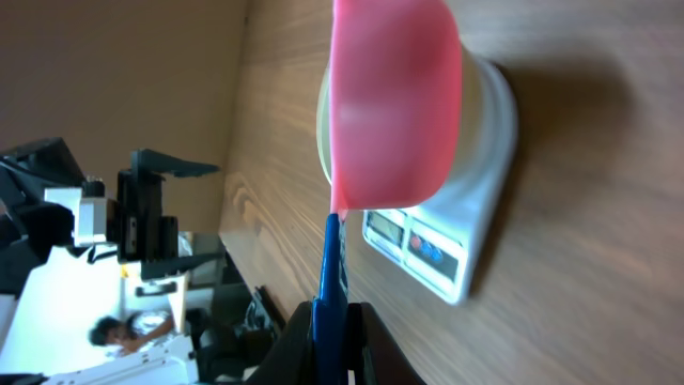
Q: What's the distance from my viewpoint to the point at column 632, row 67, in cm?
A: about 22.2 cm
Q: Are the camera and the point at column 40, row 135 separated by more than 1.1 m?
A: no
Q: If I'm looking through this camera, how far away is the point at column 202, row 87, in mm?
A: about 917 mm
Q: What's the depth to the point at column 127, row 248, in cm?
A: about 36.0 cm
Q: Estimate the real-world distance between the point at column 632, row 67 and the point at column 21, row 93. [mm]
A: about 1023 mm
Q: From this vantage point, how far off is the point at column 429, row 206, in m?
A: about 0.332 m
